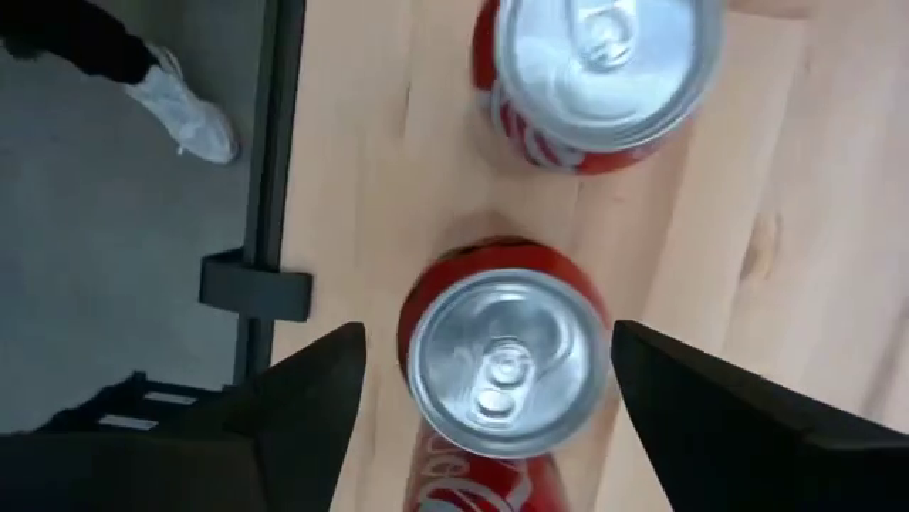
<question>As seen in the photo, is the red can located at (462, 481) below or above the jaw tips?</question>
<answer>In the photo, the red can located at (462, 481) is below the jaw tips.</answer>
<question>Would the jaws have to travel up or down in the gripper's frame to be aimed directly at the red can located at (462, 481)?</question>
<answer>The gripper should go down.</answer>
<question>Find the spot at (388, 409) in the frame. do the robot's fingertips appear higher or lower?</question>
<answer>In the frame, the robot's fingertips appear higher than the spot at (388, 409).</answer>
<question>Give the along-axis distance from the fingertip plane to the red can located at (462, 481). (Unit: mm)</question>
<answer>About 19 mm, forward only.</answer>
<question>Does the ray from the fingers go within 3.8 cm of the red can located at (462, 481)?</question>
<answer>no</answer>
